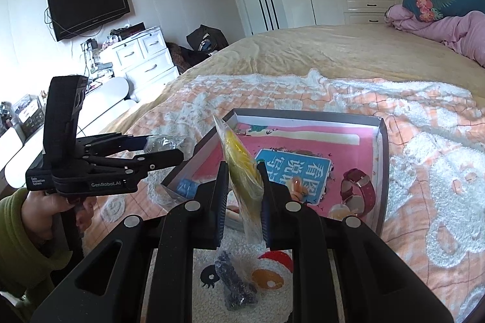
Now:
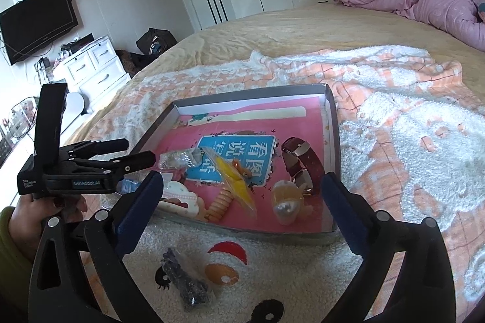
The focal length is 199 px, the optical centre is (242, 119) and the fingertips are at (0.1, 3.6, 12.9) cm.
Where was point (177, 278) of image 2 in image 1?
[230, 279]
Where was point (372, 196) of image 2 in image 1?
[405, 227]
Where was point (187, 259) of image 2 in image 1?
[238, 263]
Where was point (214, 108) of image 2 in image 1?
[274, 122]
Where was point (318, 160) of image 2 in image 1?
[373, 192]
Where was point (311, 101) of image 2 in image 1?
[365, 131]
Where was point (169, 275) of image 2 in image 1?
[222, 276]
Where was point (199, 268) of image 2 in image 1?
[248, 272]
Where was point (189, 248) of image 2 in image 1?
[240, 253]
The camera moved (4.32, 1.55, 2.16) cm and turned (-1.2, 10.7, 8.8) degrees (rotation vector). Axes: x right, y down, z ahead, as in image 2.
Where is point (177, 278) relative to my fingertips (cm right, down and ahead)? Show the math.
Same point in image 1: (230, 279)
Lens distortion: too large to triangulate
Depth: about 12.9 cm
Right of the camera: about -5.9 cm
Down from the camera: about 14.4 cm
From the fingertips = (right, down, depth) - fingertips = (-5.9, 14.4, 12.9) - (0.1, 3.6, 12.9) = (-6.0, 10.8, 0.0) cm
Between the fingers? no
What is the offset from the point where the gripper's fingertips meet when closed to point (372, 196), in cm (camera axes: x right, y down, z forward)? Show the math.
Same point in image 1: (405, 227)
Lens distortion: too large to triangulate
Depth: about 15.8 cm
Right of the camera: about 13.2 cm
Down from the camera: about 7.9 cm
From the fingertips = (right, down, depth) - fingertips = (13.2, 7.9, 15.8) - (0.1, 3.6, 12.9) = (13.1, 4.3, 2.9) cm
Between the fingers? no
